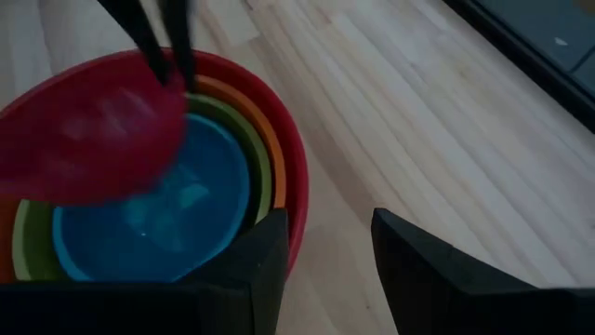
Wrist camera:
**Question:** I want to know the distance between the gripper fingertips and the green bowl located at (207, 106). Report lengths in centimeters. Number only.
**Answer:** 18.7

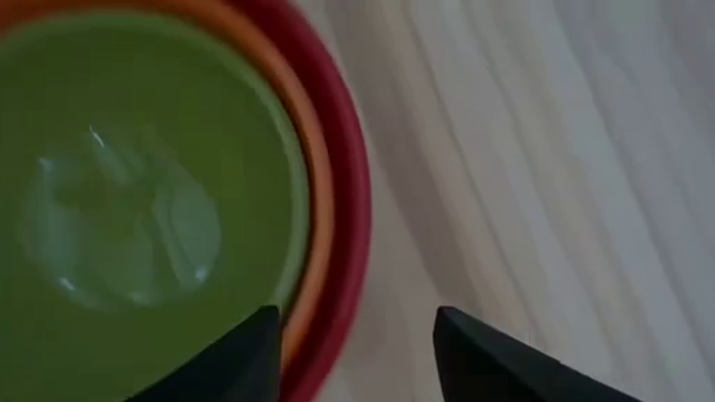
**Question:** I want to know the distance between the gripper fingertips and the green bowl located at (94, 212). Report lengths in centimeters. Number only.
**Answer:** 18.5

